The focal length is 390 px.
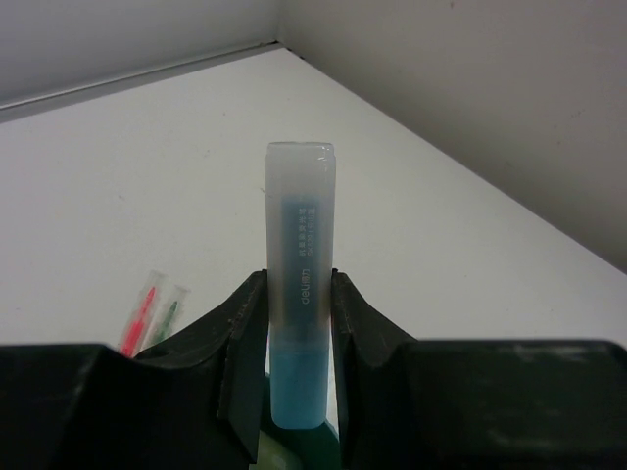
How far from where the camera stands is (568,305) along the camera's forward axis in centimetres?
41.5

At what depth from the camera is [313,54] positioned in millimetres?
694

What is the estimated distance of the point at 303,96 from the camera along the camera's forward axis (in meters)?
0.550

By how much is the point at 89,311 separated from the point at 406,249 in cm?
29.1

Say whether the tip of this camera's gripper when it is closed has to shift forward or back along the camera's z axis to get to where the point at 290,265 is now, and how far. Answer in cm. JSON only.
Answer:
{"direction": "back", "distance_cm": 1.8}

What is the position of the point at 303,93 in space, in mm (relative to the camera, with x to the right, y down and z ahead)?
(-20, -206, 556)

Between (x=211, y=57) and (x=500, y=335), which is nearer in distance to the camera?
(x=500, y=335)

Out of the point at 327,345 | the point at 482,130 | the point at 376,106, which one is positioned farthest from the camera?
the point at 376,106

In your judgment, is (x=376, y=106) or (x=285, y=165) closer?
(x=285, y=165)

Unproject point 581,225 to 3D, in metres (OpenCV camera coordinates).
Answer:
(0.382, -0.014, 0.549)

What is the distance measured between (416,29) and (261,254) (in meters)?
0.432

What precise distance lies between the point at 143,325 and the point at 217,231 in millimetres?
107

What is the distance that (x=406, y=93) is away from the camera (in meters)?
0.620

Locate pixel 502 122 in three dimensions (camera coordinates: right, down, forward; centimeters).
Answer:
(26.8, -16.3, 55.2)

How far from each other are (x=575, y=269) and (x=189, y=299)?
441 mm

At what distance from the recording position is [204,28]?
22.85 inches

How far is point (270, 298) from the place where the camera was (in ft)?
0.448

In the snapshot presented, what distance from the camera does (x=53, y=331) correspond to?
0.261 m

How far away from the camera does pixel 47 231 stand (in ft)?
1.013

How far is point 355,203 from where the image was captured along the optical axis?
16.96 inches

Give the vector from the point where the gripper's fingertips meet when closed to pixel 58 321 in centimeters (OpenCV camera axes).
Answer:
(-17.5, 4.2, 11.7)

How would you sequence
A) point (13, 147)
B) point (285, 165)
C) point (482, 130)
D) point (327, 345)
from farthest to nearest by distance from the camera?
point (482, 130), point (13, 147), point (327, 345), point (285, 165)

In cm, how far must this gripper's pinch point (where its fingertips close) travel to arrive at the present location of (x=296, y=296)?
1.6

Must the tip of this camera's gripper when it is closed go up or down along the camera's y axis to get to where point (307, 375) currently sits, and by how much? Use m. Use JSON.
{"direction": "down", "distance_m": 0.034}

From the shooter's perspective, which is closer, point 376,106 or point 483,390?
point 483,390

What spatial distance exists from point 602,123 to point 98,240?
585 millimetres

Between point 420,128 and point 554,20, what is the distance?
225 mm
